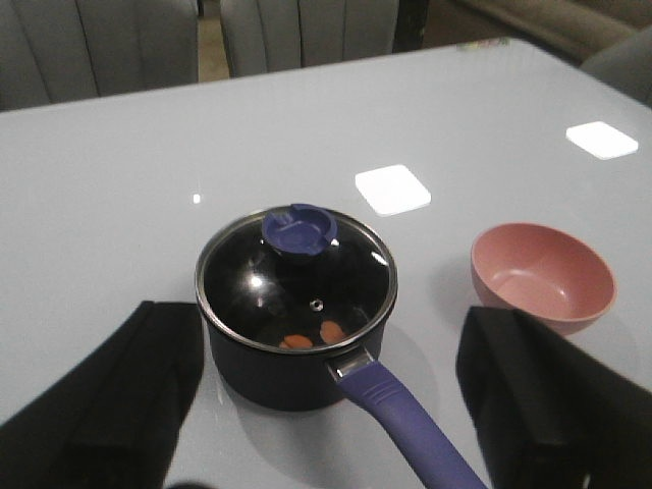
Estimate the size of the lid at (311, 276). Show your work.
Real size ~ 16.8 cm
Endpoints: (196, 286), (395, 270)
Apparent size = sqrt((395 - 196)**2 + (286 - 270)**2) = 200 px
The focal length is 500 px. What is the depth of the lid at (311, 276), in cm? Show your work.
Distance = focal length * real size / apparent size = 500 * 16.8 / 200 = 42.0 cm
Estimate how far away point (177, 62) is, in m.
1.22
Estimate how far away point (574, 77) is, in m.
0.99
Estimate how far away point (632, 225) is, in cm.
64.3
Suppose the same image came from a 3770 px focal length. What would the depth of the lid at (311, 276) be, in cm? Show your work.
Distance = focal length * real size / apparent size = 3770 * 16.8 / 200 = 316.7 cm
